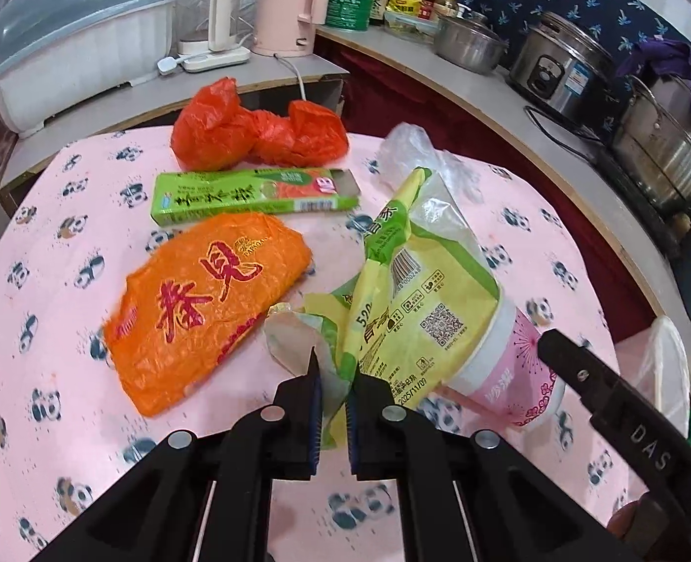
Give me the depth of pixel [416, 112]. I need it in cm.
Pixel [416, 112] sits about 54.7 cm away.
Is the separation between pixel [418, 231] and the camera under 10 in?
Yes.
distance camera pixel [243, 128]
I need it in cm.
21.2 cm, roughly.
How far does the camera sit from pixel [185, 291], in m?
It's 0.153 m away.
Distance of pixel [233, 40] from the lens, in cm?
About 45.4 cm from the camera.
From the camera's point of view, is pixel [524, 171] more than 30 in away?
No.
